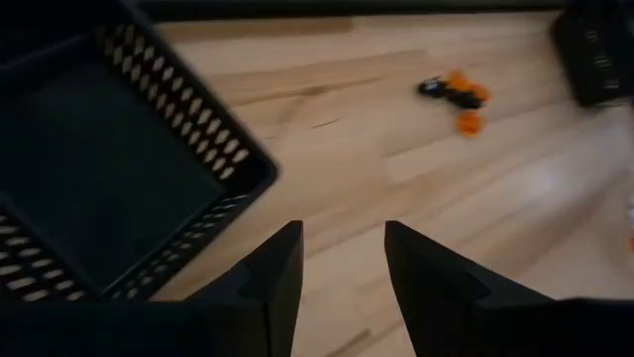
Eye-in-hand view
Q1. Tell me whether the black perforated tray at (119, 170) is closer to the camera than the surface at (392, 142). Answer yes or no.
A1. Yes

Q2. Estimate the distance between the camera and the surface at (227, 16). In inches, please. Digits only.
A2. 9.0

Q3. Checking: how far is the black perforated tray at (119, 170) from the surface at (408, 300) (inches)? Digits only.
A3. 6.5

